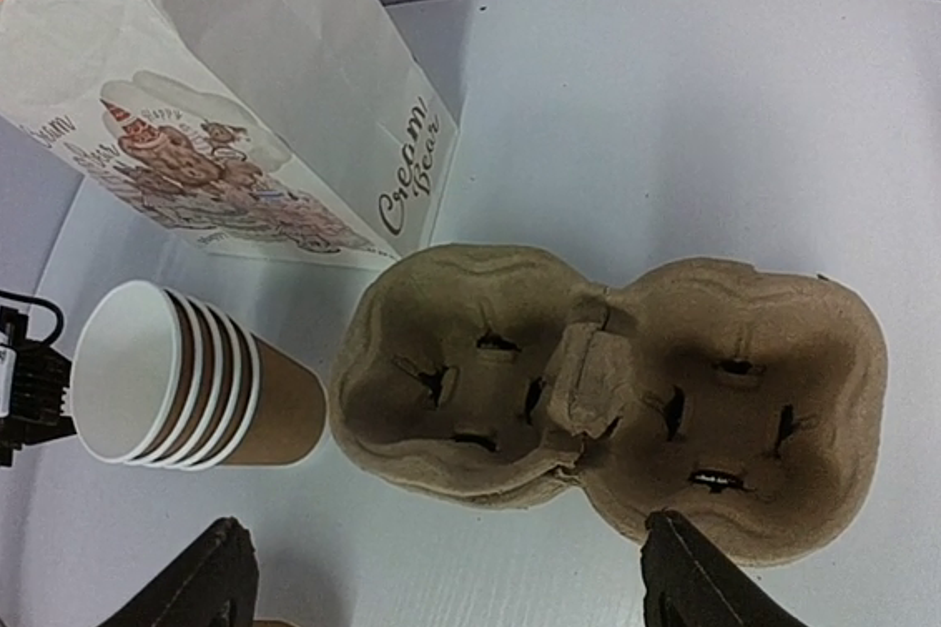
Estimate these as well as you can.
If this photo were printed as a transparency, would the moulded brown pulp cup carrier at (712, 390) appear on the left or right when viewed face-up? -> right
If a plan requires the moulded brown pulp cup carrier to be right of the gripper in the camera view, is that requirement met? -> yes
